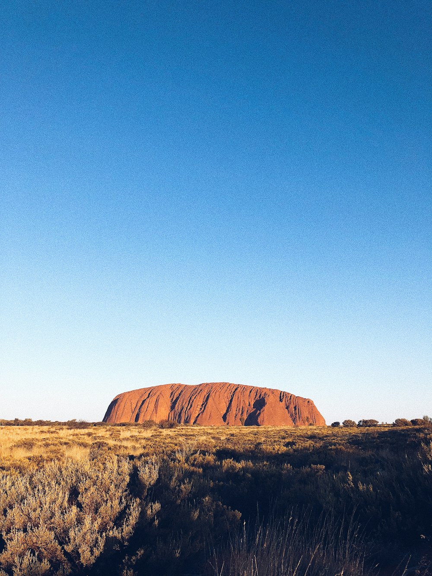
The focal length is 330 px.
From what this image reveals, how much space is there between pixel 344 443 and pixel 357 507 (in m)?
13.4

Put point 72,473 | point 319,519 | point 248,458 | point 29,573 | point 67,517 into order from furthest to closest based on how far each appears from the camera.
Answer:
1. point 248,458
2. point 72,473
3. point 319,519
4. point 67,517
5. point 29,573

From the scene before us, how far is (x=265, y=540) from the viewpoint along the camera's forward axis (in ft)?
15.1

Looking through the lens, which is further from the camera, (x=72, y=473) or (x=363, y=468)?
(x=363, y=468)

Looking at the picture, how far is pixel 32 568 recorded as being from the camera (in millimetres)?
4211

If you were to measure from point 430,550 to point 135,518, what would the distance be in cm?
438

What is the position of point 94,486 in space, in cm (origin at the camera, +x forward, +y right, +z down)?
(602, -218, 357)

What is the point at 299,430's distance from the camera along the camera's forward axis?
36.7 meters

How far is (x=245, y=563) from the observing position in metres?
4.14

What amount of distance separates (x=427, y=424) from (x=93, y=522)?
41.8m

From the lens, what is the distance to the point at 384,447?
606 inches

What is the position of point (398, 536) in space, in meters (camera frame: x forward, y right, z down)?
(5.27, 2.86, 3.90)

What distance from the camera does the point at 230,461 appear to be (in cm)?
1027

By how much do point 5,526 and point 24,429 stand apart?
33279 mm

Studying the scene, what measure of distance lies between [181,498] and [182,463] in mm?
3641

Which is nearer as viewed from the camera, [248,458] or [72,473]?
[72,473]

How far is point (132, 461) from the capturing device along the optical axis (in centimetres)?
965

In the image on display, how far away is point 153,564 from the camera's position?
450cm

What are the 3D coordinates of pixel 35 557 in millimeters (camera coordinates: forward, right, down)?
(4250, -2289, 3415)

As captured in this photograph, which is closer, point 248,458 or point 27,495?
point 27,495

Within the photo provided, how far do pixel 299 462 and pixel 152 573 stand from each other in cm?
795

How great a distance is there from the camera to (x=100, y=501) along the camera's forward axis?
559cm

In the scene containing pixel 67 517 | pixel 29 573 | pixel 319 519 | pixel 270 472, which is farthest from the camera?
pixel 270 472
